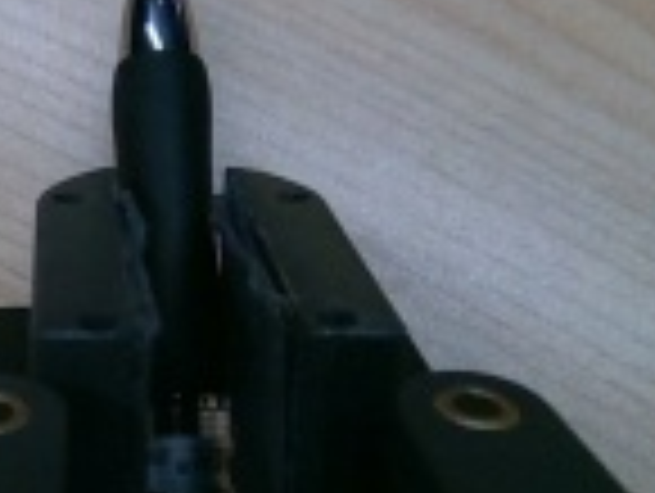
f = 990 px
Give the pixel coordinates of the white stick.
I don't see a white stick.

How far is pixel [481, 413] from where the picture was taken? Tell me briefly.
Looks like 7.5 centimetres.

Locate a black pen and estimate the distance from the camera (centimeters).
[169, 124], 9.2 centimetres

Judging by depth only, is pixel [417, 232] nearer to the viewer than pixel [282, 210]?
no

